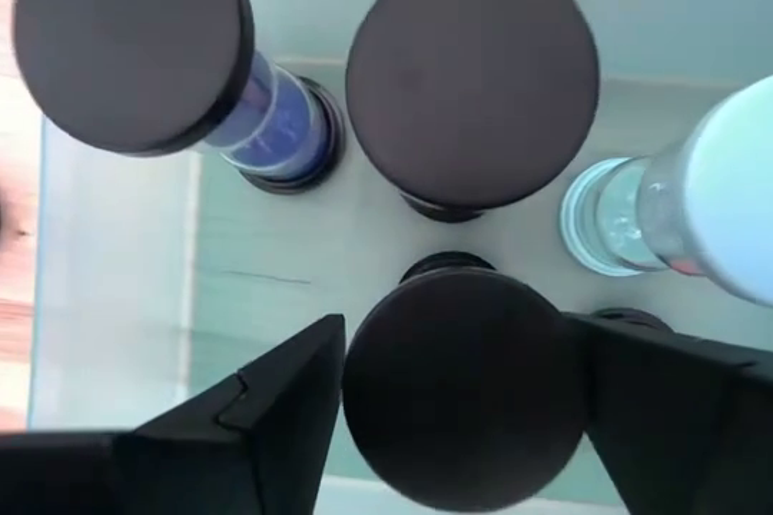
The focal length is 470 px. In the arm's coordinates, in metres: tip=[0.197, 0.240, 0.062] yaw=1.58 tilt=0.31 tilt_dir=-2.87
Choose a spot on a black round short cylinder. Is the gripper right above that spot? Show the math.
Black round short cylinder: at (464, 372)
Going straight down, the gripper lands at: (455, 335)
Gap right in the image ≈ 0.001 m
Gap up in the image ≈ -0.001 m
Image right, in the arm's axes = (cos(yaw), sin(yaw)) = (cos(1.58), sin(1.58)) = (-0.009, 1.000)
Image up, in the arm's axes = (-sin(yaw), cos(yaw)) = (-1.000, -0.009)
Move = gap right * image right + gap up * image up = 0.001 * (-0.009, 1.000) + (-0.001) * (-1.000, -0.009) = (0.001, 0.001) m
Target = tip + move = (0.197, 0.240) + (0.001, 0.001) = (0.198, 0.241) m
Length of the move = sqrt(0.001^2 + 0.001^2) = 0.001 m
Lined up (within 0.02 m)? 0.001 < 0.02, so yes
